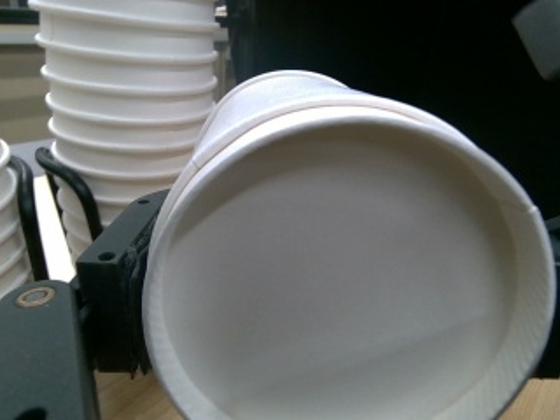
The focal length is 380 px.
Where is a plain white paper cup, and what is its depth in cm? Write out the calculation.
Pixel: (349, 275)
Edges: (149, 260), (552, 260)
Span in the image = 552 − 149 = 403 px
Actual span ≈ 7.1 cm
Distance from the camera = focal length × actual span / span in the image = 380 × 7.1 / 403 = 6.7 cm
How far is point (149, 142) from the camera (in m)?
0.183
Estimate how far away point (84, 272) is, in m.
0.071
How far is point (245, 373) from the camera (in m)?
0.075
